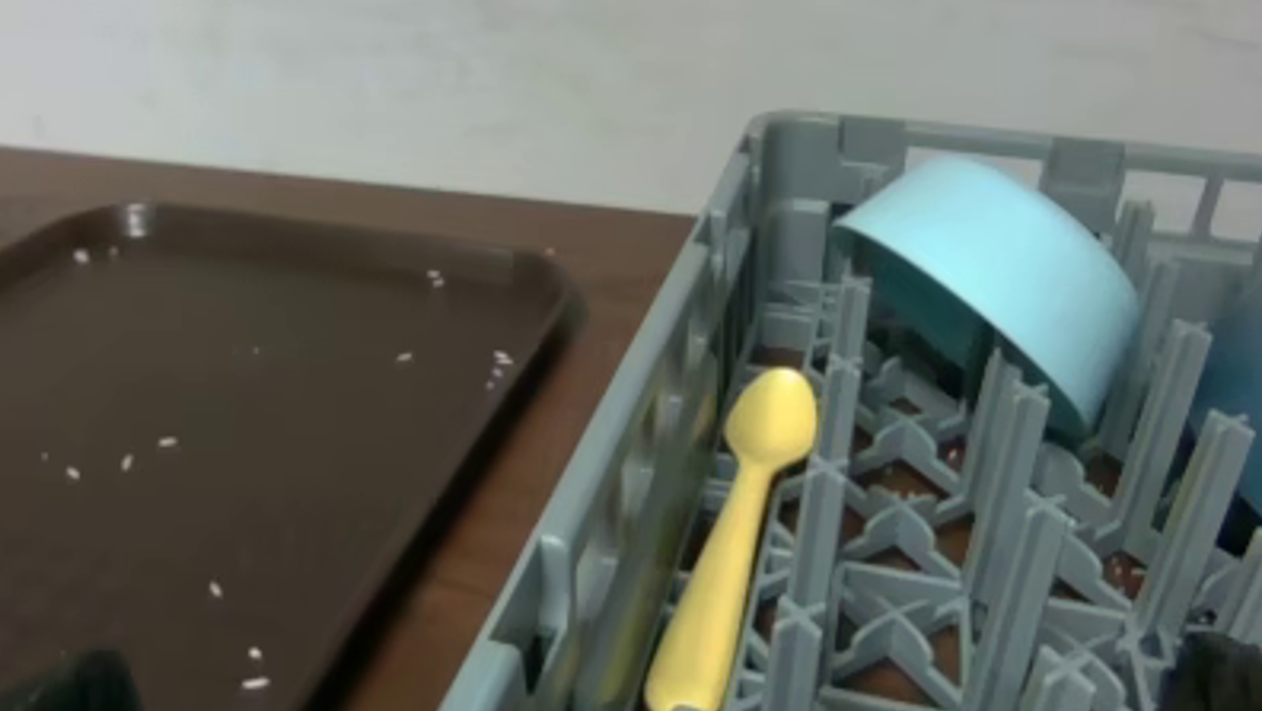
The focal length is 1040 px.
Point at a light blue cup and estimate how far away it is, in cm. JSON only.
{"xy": [983, 259], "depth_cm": 33.6}
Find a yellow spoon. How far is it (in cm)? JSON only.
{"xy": [772, 425], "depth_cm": 37.7}
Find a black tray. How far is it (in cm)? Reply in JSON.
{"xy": [205, 329], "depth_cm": 48.9}
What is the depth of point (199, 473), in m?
0.40
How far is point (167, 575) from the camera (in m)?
0.35
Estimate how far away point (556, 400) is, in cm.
44.7
